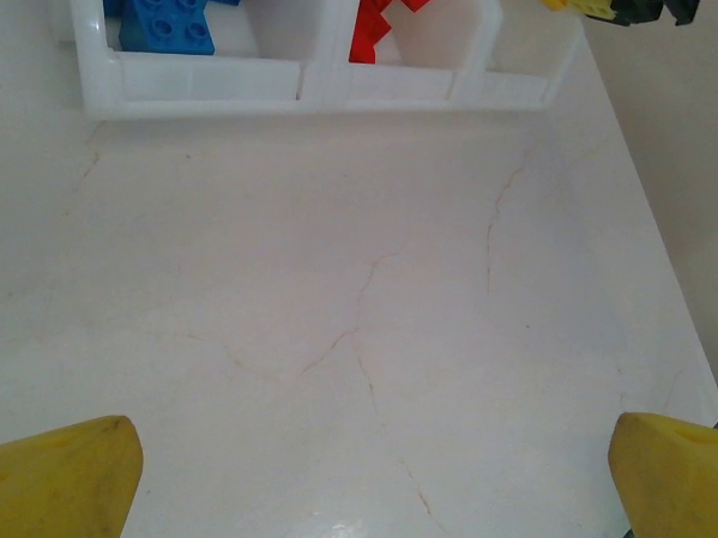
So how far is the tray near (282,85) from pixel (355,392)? 17.4 cm
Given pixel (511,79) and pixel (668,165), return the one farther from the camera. pixel (668,165)
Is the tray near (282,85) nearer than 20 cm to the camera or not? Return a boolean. false
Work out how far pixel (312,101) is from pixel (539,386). 26.6 cm
